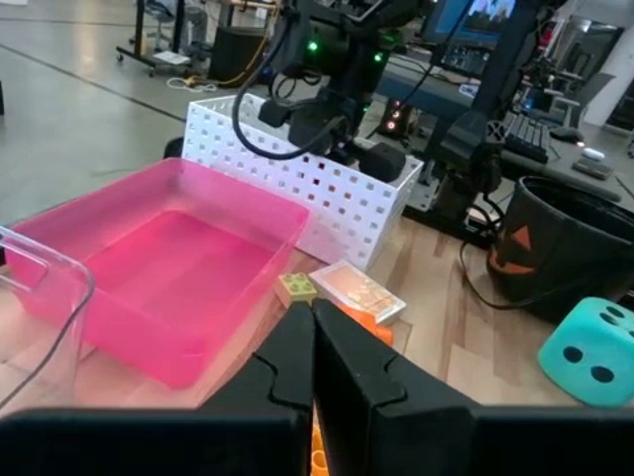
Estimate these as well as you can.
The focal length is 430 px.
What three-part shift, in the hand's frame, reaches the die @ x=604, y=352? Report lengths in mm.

303 mm to the right, then 179 mm down, then 245 mm forward

